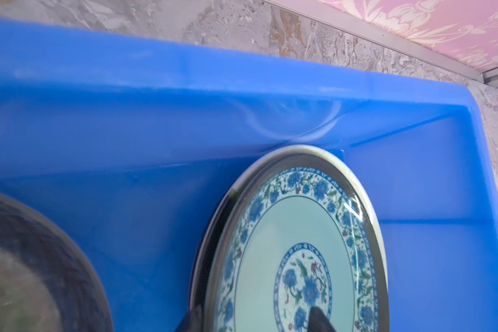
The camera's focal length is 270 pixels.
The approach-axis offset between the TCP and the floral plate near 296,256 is 5.8cm.
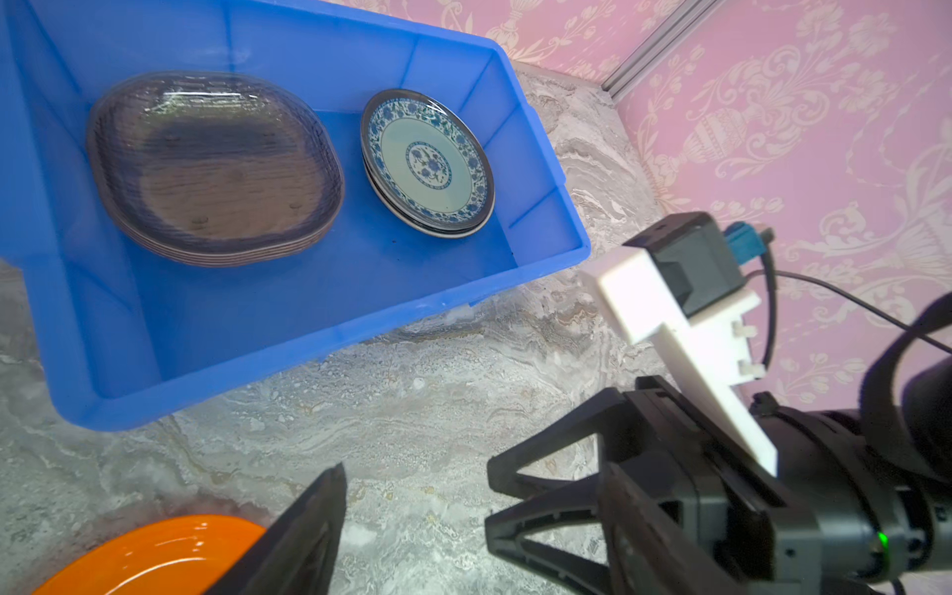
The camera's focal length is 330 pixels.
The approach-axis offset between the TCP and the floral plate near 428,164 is 30.9cm.
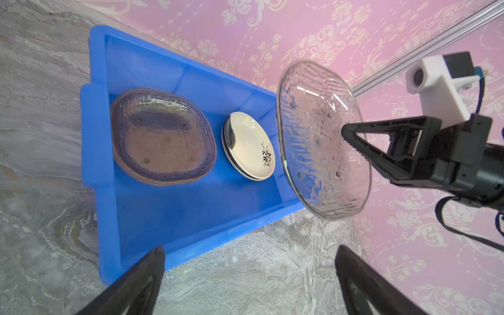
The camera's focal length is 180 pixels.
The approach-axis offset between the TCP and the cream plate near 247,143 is 30.6cm.
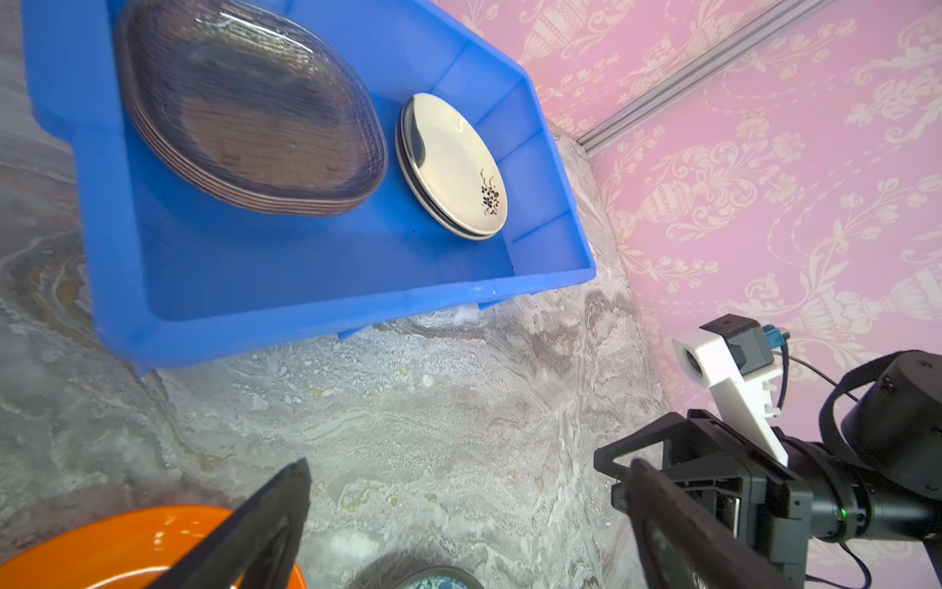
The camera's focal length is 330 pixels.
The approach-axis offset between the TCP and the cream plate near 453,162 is 32.4cm.
